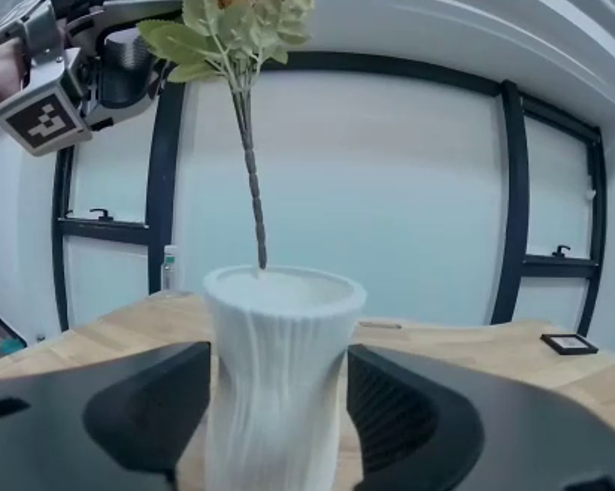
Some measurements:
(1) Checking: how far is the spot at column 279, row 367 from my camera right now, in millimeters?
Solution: 81
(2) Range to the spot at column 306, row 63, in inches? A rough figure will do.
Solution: 34
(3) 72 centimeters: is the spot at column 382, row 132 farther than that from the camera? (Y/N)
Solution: Y.
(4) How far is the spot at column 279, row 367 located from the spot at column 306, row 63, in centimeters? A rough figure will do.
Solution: 117
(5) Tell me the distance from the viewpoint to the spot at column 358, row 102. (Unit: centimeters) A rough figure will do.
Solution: 91
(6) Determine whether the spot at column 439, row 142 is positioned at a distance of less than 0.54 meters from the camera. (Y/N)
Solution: N.
